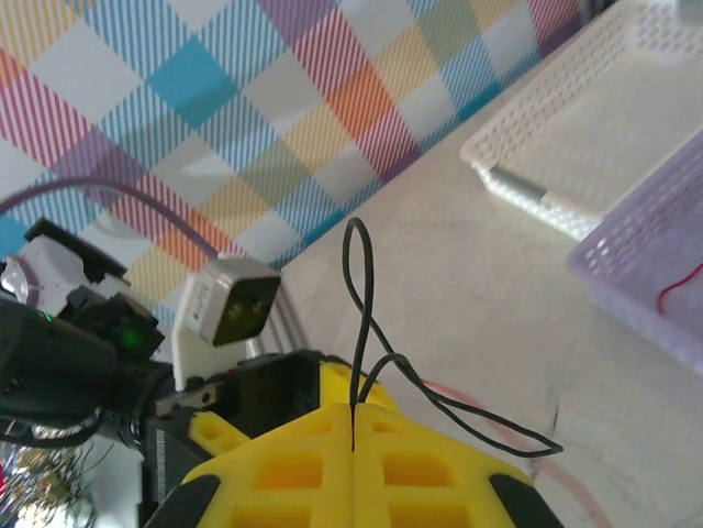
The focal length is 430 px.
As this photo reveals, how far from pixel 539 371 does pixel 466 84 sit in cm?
50.5

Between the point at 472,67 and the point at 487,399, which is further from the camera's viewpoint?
the point at 472,67

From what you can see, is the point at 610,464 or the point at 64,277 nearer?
the point at 610,464

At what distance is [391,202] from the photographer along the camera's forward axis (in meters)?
0.684

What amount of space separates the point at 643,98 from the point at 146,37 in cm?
61.8

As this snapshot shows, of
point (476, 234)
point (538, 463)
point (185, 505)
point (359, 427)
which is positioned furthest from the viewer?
point (476, 234)

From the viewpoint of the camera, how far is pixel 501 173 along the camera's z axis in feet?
1.591

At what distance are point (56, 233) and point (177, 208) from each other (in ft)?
0.687

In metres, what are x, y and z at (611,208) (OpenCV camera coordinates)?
(0.242, -0.052, 0.391)

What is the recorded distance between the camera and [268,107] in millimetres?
623

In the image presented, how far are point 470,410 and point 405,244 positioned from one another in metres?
0.257

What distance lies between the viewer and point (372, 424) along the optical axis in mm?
81

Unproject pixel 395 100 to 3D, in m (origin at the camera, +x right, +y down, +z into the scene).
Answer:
(0.080, -0.264, 0.691)

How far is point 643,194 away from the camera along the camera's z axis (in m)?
0.385

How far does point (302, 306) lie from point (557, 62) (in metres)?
0.476

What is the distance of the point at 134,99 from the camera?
553mm

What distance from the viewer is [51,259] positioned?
1.366 ft

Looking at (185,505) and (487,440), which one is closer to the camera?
(185,505)

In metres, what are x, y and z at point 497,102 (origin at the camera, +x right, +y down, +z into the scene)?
(0.240, -0.259, 0.684)

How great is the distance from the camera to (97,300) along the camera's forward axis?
0.337 meters

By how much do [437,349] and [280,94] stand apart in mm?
414

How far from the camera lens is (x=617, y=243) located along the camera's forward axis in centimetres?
40.4

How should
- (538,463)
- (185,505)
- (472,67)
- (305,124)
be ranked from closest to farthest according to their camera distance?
(185,505), (538,463), (305,124), (472,67)

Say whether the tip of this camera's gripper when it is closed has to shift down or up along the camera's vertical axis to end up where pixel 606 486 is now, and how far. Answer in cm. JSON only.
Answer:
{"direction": "down", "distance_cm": 14.6}

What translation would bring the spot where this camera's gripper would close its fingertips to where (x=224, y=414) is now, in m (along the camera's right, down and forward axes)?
(-0.070, 0.048, 0.148)

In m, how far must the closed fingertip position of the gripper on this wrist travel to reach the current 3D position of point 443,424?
0.394

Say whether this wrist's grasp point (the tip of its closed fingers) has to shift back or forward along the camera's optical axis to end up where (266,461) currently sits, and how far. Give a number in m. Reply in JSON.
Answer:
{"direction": "back", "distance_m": 0.022}
